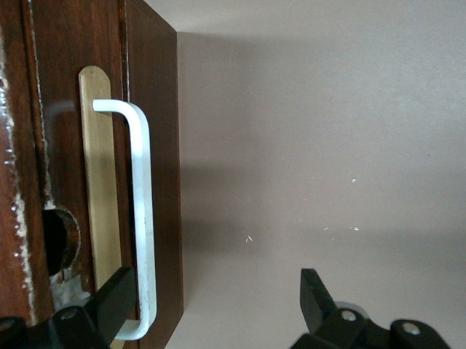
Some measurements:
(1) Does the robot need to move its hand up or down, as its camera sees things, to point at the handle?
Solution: down
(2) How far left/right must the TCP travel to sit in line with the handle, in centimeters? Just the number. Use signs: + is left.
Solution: 6.1
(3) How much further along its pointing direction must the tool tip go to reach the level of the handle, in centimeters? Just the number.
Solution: 2.8
